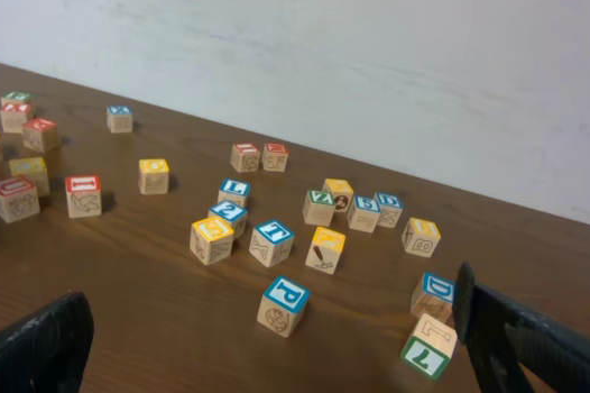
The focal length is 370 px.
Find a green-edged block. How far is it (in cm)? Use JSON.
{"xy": [421, 355], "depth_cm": 28.5}
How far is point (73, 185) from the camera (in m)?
0.355
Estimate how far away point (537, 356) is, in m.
0.068
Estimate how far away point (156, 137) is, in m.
0.546
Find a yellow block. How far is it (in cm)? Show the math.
Location: (329, 239)
Edge pixels: (314, 234), (344, 244)
Size in pixels = sqrt((344 - 314)^2 + (244 - 234)^2) = 32 px
Actual size ≈ 3.1 cm
Depth = focal length * actual size / size in pixels = 370 * 3.1 / 32 = 35.8 cm
